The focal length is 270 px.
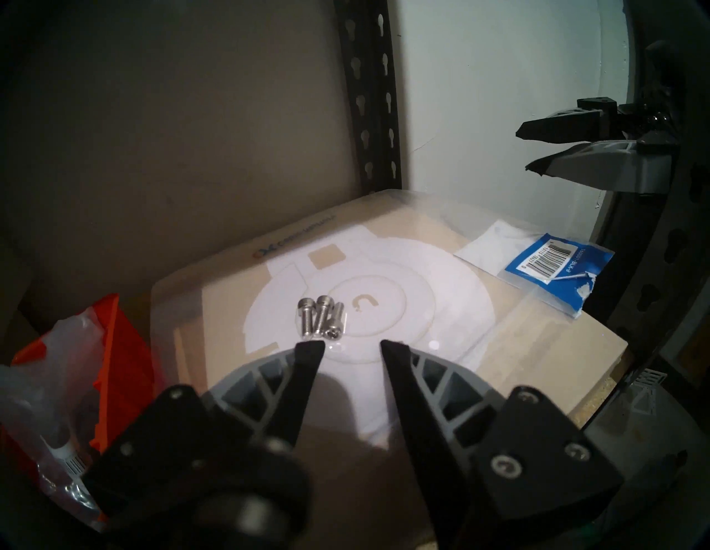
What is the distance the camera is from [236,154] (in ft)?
0.862

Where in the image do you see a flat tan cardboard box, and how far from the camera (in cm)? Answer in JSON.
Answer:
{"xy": [518, 346], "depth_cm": 11.3}

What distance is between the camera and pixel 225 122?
24.3 cm

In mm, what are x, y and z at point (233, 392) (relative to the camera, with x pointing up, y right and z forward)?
(-40, -40, 85)

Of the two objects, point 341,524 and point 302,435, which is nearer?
point 341,524

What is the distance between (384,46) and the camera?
0.777ft

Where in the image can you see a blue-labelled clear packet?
(553, 265)

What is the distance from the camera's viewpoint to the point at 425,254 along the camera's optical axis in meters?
0.175

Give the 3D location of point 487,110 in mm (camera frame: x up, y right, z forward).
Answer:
(250, 206, 379)

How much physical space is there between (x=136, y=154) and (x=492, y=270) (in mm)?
309

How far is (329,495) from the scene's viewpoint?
8.1cm

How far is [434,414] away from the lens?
74 mm

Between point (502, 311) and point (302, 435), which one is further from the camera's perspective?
point (502, 311)

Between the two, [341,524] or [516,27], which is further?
[516,27]

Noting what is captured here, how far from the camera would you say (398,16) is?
0.840 ft

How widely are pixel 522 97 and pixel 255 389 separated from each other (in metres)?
0.557

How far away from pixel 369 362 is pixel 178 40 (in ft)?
0.972

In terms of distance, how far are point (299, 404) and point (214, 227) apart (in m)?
0.263

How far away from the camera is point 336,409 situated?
0.346ft
